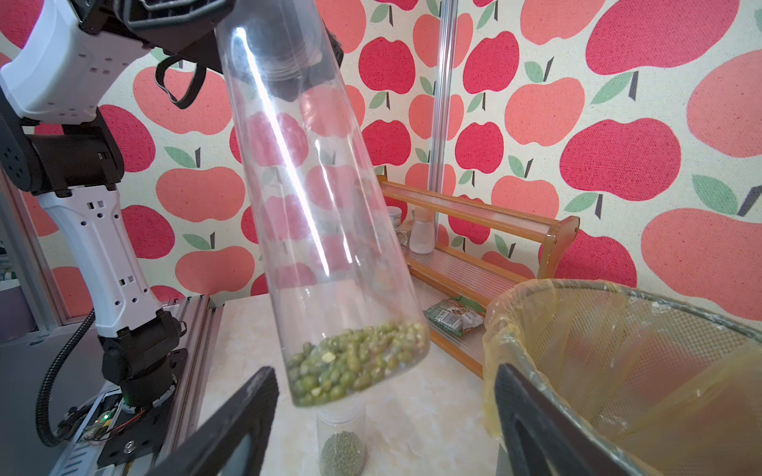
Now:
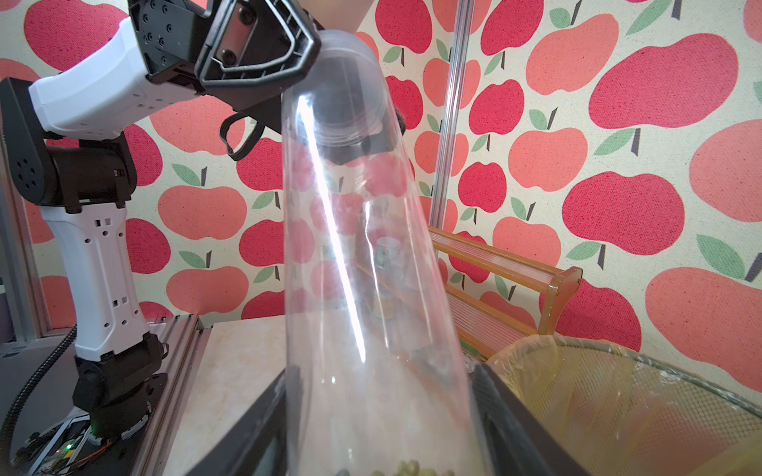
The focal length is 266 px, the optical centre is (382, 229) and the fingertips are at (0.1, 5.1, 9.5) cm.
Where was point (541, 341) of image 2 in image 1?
[540, 284]
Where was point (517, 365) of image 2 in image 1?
[517, 306]
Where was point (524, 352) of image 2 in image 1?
[524, 294]
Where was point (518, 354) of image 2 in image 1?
[518, 296]
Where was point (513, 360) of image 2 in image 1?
[513, 301]
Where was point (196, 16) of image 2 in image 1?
out of view
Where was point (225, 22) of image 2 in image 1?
out of view
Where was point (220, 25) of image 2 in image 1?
out of view
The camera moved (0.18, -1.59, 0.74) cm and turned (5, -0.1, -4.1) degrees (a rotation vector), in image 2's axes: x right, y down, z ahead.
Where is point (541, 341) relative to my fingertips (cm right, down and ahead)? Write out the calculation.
Same point in image 1: (540, 284)
Lens distortion: small, but non-square pixels can throw off triangulation
Estimated depth ≈ 28.7 cm
Right of the camera ≈ 17.1 cm
Down from the camera ≈ 11.2 cm
Offset = (right, down, depth) - fingertips = (17.1, 11.2, 28.7) - (0.1, 5.1, 9.5) = (17.0, 6.1, 19.2) cm
Would closing now pinch that exact spot? no
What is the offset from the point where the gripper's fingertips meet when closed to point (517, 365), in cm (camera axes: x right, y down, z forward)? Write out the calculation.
Same point in image 1: (517, 306)
Lens distortion: small, but non-square pixels can throw off triangulation
Estimated depth ≈ 25.5 cm
Right of the camera ≈ 12.9 cm
Down from the camera ≈ 12.1 cm
Offset = (right, down, depth) - fingertips = (12.9, 12.1, 25.5) - (0.1, 5.1, 9.5) = (12.8, 7.0, 16.0) cm
Would closing now pinch that exact spot? no
